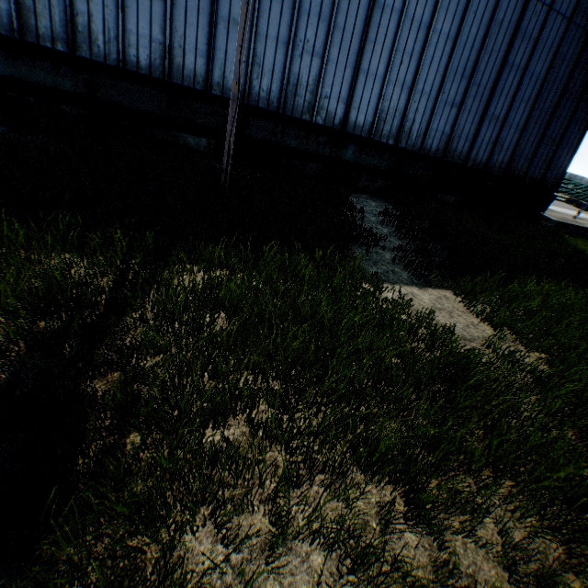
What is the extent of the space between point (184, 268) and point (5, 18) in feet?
37.5

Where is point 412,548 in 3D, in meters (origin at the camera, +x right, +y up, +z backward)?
(1.13, -2.42, -2.80)

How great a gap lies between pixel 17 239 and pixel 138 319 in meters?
2.66

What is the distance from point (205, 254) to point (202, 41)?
33.5ft

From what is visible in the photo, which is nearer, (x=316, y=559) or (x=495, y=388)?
(x=316, y=559)

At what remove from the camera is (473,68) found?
1356cm

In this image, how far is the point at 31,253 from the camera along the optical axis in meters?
4.34

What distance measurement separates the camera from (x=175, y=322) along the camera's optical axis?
3.96m

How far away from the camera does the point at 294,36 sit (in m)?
11.3

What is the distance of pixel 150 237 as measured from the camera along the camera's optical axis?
5.84m

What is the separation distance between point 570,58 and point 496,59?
450cm

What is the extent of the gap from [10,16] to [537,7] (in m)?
20.6

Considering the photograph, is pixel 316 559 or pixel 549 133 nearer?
pixel 316 559

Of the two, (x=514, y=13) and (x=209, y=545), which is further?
(x=514, y=13)

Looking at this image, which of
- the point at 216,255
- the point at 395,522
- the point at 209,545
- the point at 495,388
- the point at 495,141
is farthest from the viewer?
the point at 495,141

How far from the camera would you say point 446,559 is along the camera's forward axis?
8.32 feet

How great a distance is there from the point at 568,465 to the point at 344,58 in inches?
570

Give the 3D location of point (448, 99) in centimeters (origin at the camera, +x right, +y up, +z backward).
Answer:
(729, 915, -1384)

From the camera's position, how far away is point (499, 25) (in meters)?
13.1

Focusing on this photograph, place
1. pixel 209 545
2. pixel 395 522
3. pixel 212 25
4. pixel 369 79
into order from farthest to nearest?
pixel 369 79, pixel 212 25, pixel 395 522, pixel 209 545

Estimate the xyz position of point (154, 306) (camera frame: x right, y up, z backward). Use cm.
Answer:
(-202, -18, -426)

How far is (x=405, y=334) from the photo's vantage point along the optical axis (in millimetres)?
5129

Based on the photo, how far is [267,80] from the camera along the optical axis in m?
11.6
